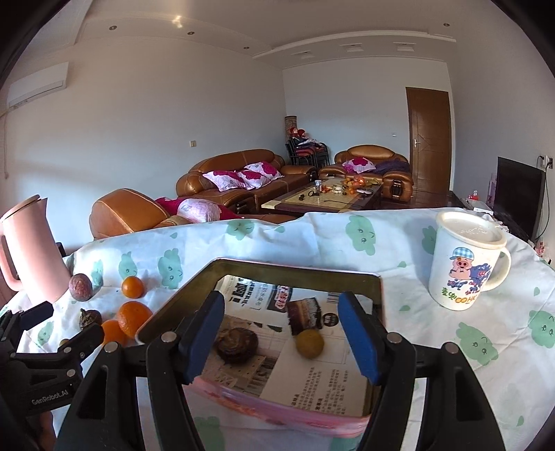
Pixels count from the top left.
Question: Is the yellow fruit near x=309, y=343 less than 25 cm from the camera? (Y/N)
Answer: Y.

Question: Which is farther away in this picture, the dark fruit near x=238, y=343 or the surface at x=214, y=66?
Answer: The surface at x=214, y=66.

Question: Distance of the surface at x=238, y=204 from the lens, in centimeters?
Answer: Roughly 211.8 cm.

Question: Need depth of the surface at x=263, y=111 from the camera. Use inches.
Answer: Roughly 140.6 in.

